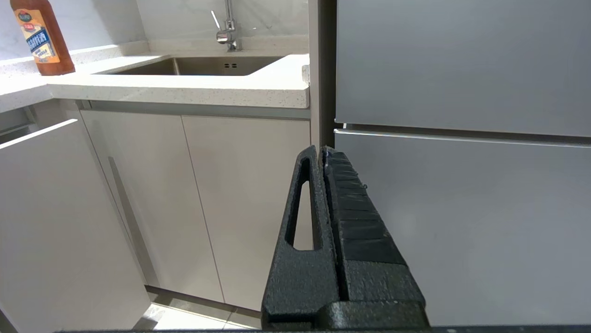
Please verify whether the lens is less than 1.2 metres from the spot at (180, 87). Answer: Yep
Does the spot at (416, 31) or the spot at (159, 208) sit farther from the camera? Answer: The spot at (159, 208)
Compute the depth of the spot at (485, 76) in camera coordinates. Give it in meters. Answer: 0.436 metres
